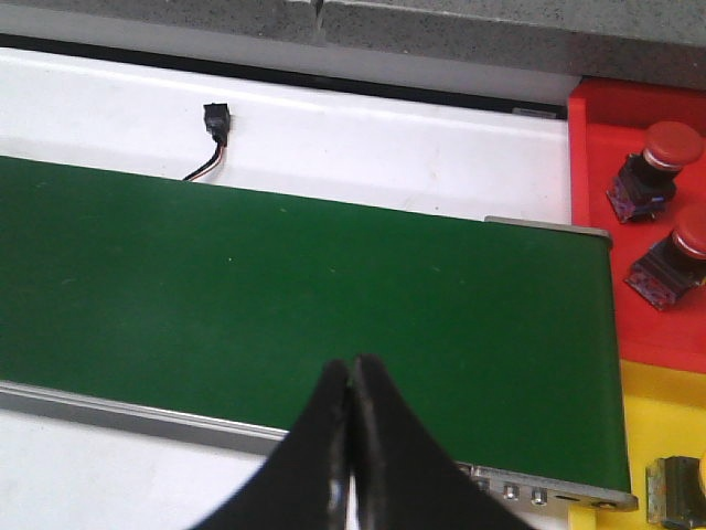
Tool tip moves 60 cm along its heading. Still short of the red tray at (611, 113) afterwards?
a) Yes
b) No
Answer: b
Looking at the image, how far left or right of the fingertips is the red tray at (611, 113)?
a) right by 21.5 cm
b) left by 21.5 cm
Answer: a
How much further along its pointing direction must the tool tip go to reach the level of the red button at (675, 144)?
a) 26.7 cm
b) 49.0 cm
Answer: a
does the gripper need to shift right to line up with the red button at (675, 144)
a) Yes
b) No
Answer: a
